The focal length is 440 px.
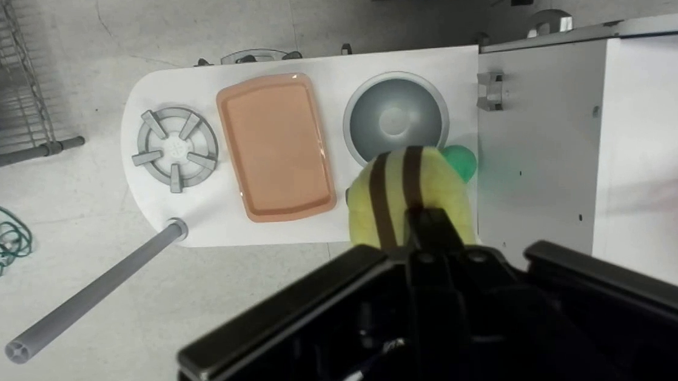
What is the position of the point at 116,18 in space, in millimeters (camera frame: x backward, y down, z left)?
(-1170, -446, 575)

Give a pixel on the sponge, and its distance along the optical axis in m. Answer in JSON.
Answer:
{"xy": [400, 188], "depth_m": 0.175}

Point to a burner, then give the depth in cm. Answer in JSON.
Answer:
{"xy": [177, 148], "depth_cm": 73.8}

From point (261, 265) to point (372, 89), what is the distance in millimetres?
782

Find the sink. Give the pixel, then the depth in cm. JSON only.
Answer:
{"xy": [391, 97], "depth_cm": 69.4}

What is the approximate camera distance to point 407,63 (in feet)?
2.209

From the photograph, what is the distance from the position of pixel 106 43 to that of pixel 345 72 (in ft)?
2.718

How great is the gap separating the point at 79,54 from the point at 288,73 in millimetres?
824

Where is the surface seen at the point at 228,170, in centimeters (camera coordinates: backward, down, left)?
(-74.5, -3.3, 18.3)

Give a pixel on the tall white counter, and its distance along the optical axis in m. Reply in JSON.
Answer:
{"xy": [541, 151], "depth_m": 0.415}

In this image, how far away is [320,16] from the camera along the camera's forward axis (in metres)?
1.105

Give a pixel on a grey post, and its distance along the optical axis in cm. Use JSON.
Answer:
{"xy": [104, 288], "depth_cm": 57.1}

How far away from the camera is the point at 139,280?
4.515 ft

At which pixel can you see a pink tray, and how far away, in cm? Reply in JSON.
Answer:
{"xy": [277, 151], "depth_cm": 70.8}

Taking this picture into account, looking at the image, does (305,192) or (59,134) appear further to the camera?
(59,134)

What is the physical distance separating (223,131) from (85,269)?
979 mm

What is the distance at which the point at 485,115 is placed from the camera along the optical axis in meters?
0.629

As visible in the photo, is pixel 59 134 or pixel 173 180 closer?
pixel 173 180

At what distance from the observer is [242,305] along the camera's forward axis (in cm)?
136.0

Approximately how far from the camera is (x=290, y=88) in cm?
68.1

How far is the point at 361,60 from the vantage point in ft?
2.230

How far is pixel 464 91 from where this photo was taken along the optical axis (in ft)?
2.203
